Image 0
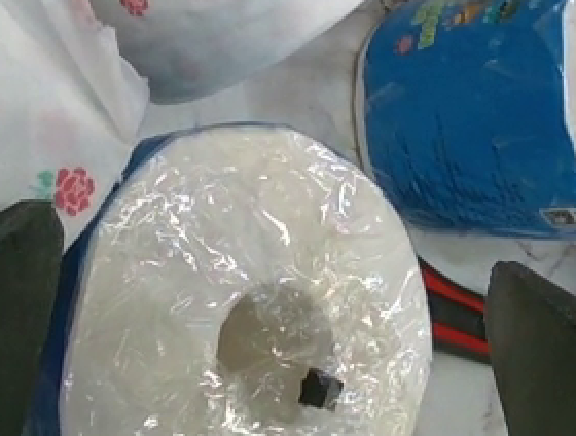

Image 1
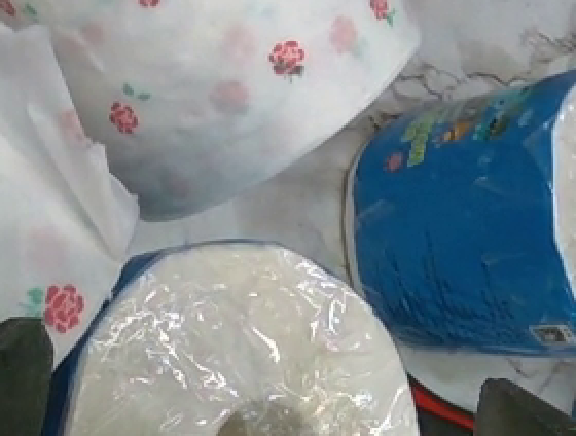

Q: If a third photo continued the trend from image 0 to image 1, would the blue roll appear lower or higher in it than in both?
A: lower
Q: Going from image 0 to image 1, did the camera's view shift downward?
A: no
